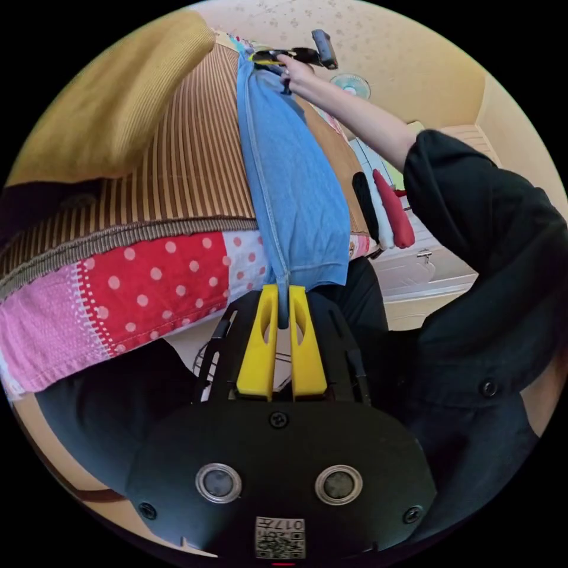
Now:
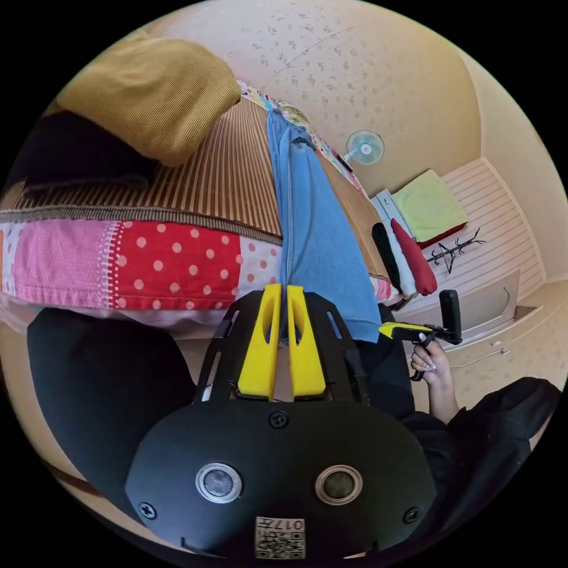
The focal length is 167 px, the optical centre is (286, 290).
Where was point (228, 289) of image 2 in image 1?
[220, 293]
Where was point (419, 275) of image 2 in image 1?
[398, 229]
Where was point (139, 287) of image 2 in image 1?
[132, 329]
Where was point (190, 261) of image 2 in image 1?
[175, 283]
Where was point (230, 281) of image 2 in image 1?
[220, 286]
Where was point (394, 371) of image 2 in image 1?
[372, 325]
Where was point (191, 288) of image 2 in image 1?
[184, 307]
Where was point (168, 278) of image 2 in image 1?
[158, 309]
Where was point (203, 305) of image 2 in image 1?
[199, 316]
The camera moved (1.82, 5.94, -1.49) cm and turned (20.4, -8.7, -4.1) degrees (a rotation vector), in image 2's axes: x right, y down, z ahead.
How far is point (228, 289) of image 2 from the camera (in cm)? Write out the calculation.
Same point in image 1: (220, 293)
Lens distortion: small
Corrected for the turn = (220, 293) rotated by (-20.4, 8.7, 4.1) degrees = (243, 350)
Shift in y = 350 − 289 = 61 px
Pixels from centre = 350 − 290 = 60 px
Depth = (focal length × move down − pixels from centre × move ahead) / shift = (167 × 5.94 − 60 × (-1.49)) / 61 = (991.98 − (-89.4)) / 61 = 1081.38 / 61 = 17.7 cm
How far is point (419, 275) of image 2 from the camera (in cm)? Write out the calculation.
Same point in image 1: (398, 229)
Lens distortion: too large to triangulate
Depth ≈ 65.3 cm
